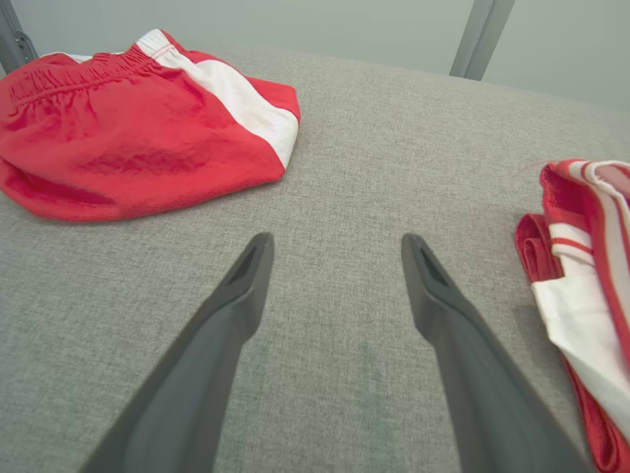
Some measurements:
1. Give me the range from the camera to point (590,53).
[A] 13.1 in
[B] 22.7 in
B
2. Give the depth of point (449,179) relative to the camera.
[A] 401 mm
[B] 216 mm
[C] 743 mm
B
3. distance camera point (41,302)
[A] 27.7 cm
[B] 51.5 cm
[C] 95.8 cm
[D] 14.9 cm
D
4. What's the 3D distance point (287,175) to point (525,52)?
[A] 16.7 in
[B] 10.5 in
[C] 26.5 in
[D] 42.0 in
C
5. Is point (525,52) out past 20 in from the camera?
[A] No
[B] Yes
B
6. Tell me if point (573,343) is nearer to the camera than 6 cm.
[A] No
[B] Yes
A
